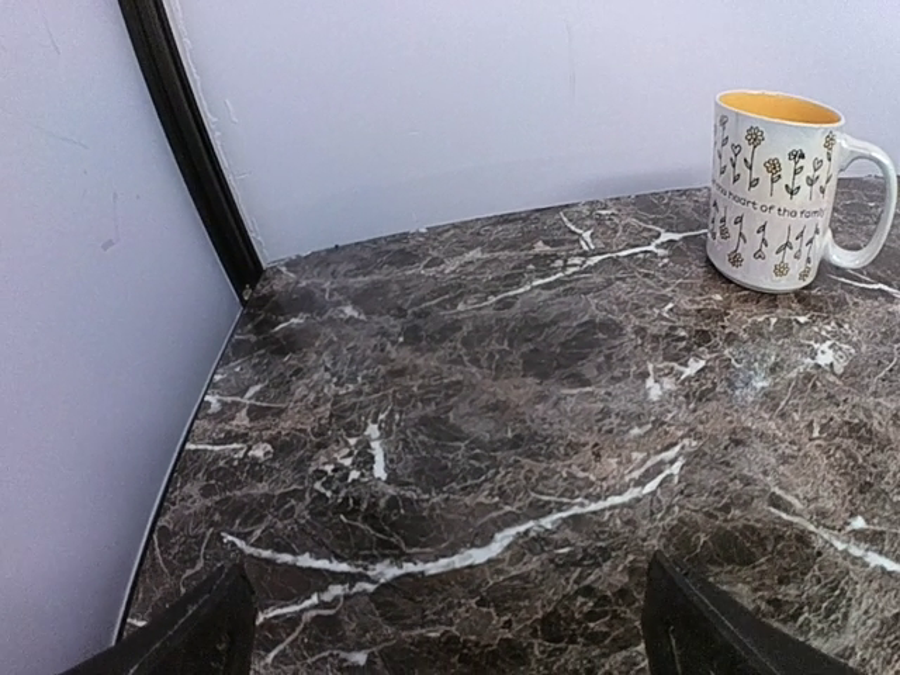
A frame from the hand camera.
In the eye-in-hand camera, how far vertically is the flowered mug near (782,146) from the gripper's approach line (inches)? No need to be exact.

up by 4

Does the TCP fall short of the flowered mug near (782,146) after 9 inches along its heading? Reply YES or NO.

NO

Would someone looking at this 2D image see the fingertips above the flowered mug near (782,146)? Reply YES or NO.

NO

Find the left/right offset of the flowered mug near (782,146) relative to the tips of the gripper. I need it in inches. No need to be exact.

right by 7

